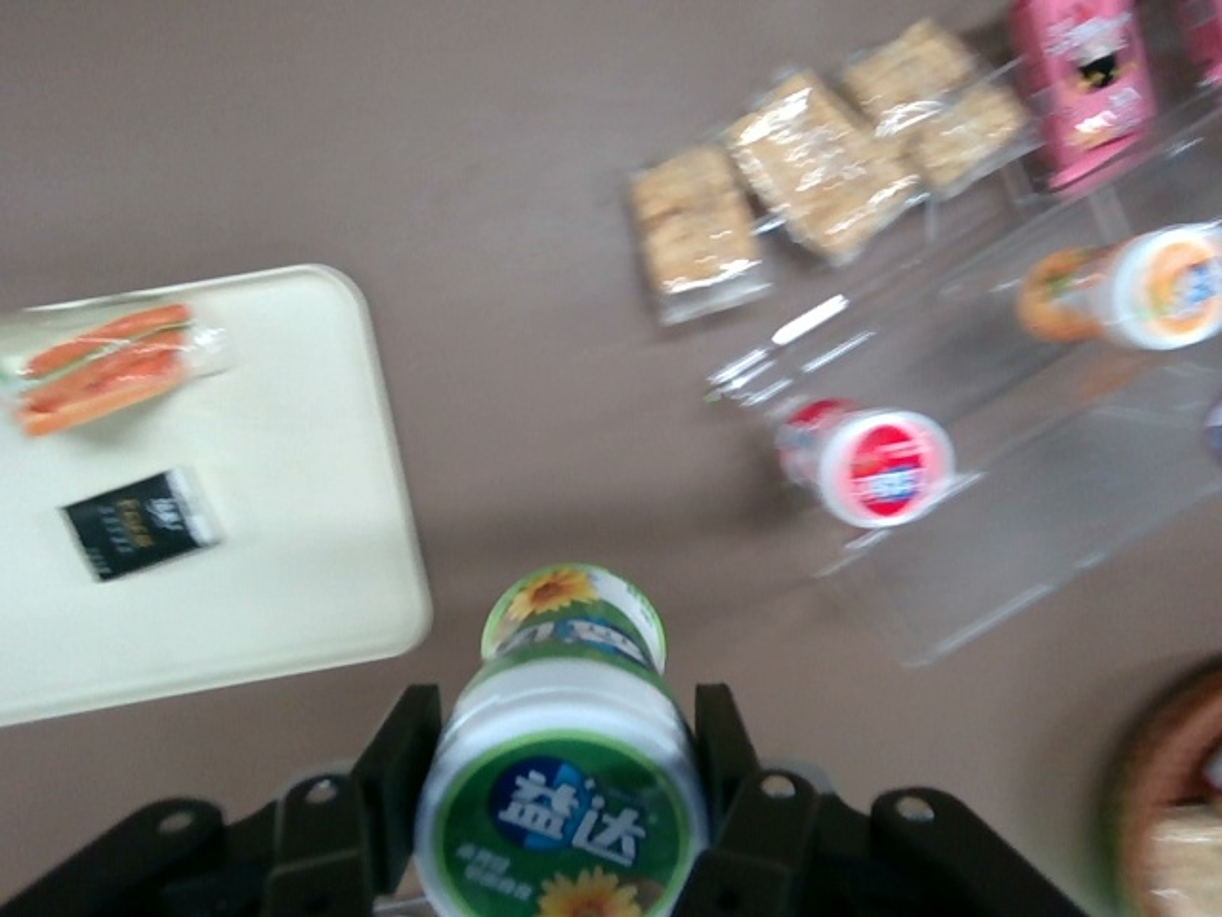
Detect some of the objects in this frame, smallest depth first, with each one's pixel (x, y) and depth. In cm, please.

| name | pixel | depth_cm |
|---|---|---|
| orange and white bottle | [1161, 289] | 33.6 |
| red and white bottle | [884, 467] | 33.8 |
| pink snack package | [1083, 63] | 41.6 |
| wrapped beige cracker | [694, 218] | 43.8 |
| wrapped beige cracker | [925, 92] | 44.2 |
| wrapped beige cracker | [808, 157] | 44.5 |
| black snack packet | [159, 518] | 46.0 |
| white tray | [291, 447] | 48.5 |
| clear plastic tray | [1068, 455] | 51.8 |
| brown round basket | [1161, 768] | 53.4 |

